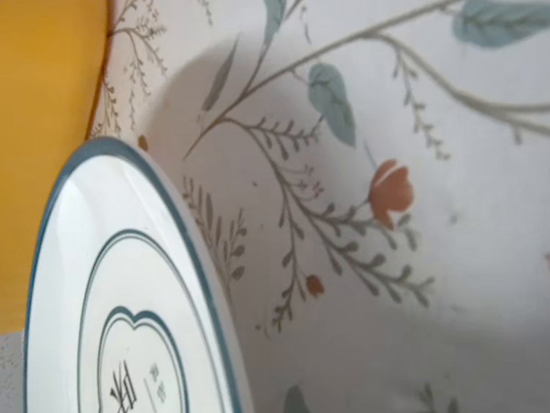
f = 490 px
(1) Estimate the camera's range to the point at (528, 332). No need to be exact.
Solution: approximately 0.07 m
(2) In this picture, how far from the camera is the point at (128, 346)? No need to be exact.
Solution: approximately 0.16 m
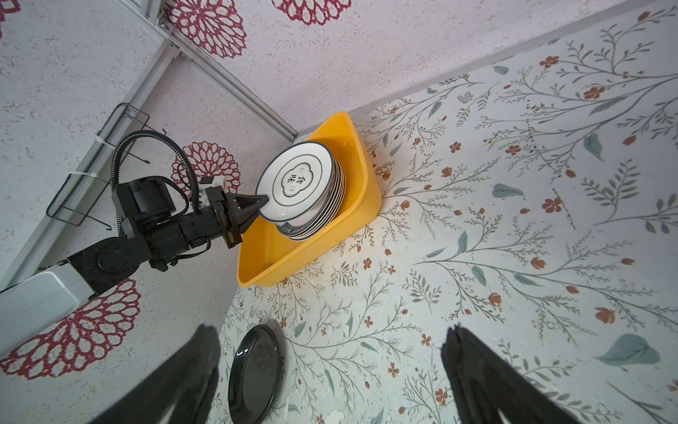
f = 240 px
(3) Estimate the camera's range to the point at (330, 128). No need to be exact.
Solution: approximately 0.50 m
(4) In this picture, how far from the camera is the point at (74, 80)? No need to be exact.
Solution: approximately 0.47 m
